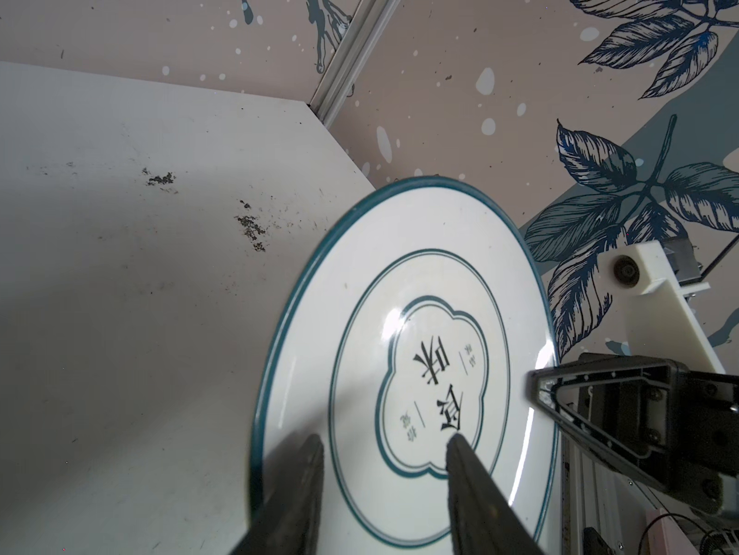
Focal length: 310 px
What depth does the camera see the spot at pixel (521,101) at? 455 millimeters.
I need to know: is the spot at pixel (536,232) nearer the camera than the spot at pixel (355,377) is? No.
Determine whether the spot at pixel (638,78) is positioned at a distance of less than 600 millimeters from the camera. Yes.
Which is at a greater distance from the camera, the spot at pixel (420,95) or the spot at pixel (86,161)? The spot at pixel (420,95).
Tell me how far into the scene the spot at pixel (497,144) sits, measured from the camera. 492 millimeters.
